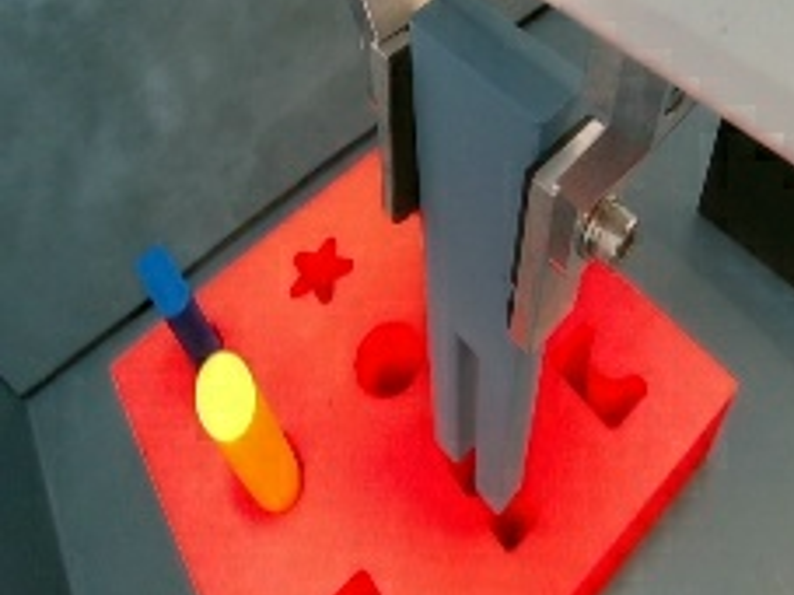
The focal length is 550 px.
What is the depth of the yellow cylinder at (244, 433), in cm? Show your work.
Physical size ≈ 2.3 cm
Edges: (222, 446), (274, 417)
Apparent size = √((274 - 222)² + (446 - 417)²) = 60 px
Distance = focal length · physical size / apparent size = 550 · 2.3 / 60 = 21.1 cm
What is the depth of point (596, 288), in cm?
28.2
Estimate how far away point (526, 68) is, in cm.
11.3
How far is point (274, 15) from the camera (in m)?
0.401
